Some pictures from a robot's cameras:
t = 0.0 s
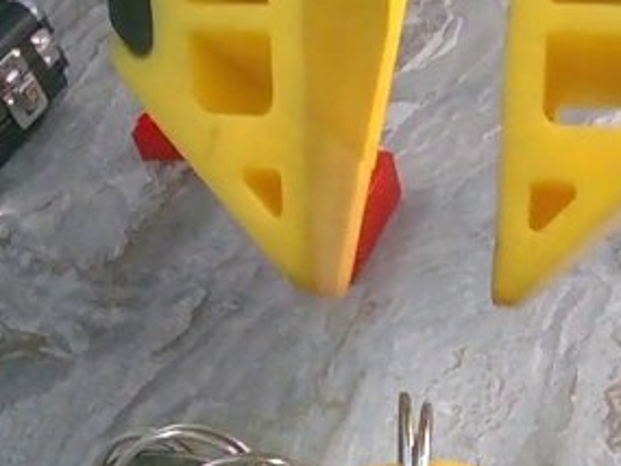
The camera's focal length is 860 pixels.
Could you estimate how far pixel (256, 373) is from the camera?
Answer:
~36.6cm
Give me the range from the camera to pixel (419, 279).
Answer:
~38.0cm
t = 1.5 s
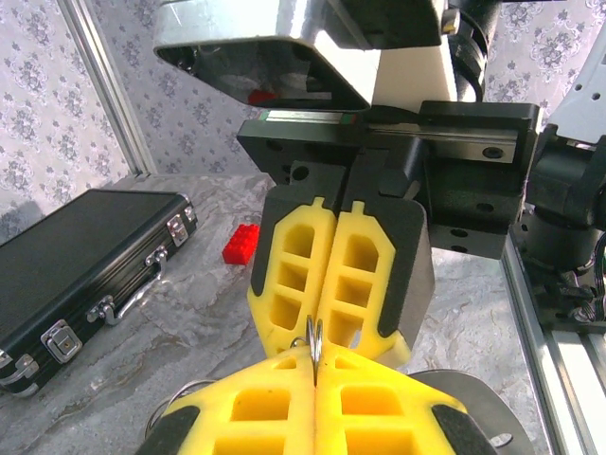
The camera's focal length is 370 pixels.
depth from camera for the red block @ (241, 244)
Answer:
~49.4cm
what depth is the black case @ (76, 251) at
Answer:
~44.4cm
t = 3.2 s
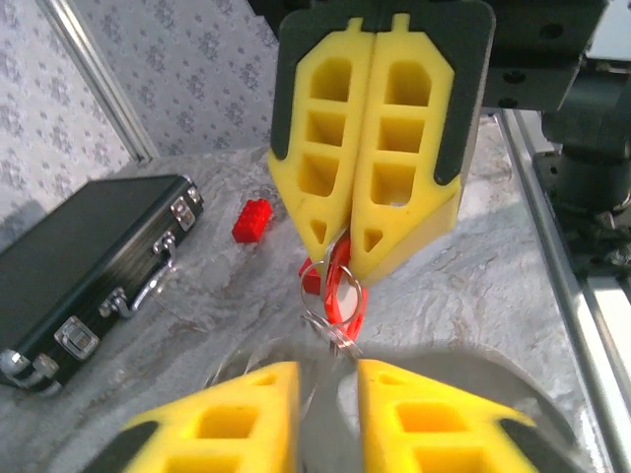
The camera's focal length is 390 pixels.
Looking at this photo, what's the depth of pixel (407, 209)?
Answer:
~9.4cm
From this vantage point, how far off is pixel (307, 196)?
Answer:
~10.3cm
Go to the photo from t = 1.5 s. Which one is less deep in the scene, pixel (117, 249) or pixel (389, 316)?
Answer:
Pixel (389, 316)
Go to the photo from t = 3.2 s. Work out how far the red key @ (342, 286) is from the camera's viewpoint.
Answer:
~10.7cm
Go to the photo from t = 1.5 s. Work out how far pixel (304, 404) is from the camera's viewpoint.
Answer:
~6.4cm
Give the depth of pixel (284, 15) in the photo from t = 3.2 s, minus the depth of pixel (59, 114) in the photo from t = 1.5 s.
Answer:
-55.9cm
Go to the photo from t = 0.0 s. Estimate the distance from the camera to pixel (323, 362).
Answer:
~36.1cm
